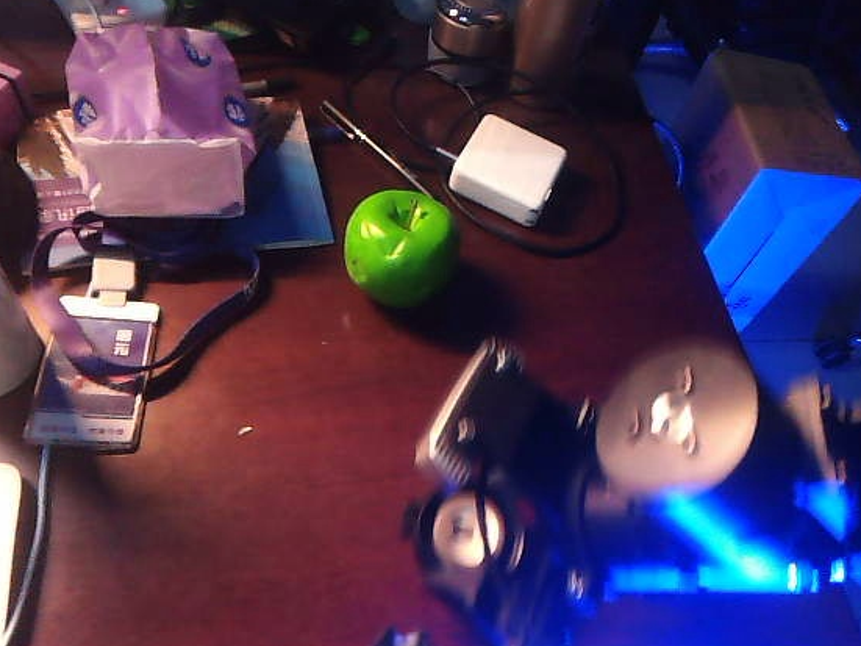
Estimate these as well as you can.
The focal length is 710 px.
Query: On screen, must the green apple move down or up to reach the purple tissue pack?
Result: up
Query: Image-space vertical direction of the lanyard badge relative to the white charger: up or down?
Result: down
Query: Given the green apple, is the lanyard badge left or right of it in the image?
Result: left
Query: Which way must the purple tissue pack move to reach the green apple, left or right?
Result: right
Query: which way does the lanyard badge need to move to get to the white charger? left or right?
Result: right
